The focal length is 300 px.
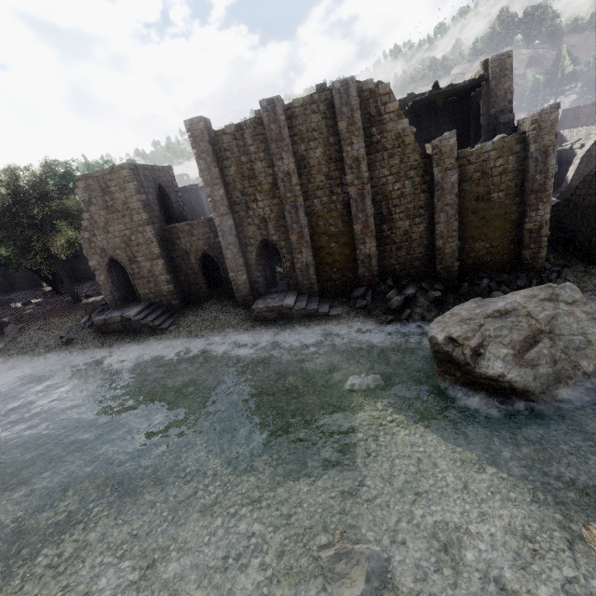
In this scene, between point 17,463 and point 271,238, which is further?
point 271,238

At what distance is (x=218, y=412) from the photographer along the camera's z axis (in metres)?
14.0

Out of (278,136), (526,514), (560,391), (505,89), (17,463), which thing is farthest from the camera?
(505,89)

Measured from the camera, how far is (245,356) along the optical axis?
58.4ft

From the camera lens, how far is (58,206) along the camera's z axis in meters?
22.2

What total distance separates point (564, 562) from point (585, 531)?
19.7ft

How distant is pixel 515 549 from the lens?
24.2 feet

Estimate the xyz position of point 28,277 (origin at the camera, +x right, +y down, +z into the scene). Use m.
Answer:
(-35.71, -2.65, 39.47)

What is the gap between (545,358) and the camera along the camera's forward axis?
37.6 ft

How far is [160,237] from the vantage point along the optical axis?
22328mm

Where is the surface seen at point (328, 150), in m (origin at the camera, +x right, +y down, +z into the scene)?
(1.86, -9.05, 18.27)

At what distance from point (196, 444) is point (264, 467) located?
3.43m

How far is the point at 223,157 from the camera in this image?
760 inches

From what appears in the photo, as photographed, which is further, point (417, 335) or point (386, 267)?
point (386, 267)

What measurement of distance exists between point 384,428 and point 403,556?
4345 millimetres

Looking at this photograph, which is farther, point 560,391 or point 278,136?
point 278,136

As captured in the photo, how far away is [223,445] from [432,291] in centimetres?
1473

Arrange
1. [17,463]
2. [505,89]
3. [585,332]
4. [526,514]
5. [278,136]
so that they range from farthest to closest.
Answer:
[505,89] → [278,136] → [17,463] → [585,332] → [526,514]

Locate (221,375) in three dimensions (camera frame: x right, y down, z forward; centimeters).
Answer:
(-427, 432, 1655)

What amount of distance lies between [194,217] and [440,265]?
90.7 feet

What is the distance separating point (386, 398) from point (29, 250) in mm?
30504

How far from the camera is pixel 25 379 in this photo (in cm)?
1906

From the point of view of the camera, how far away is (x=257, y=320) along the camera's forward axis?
2069 centimetres
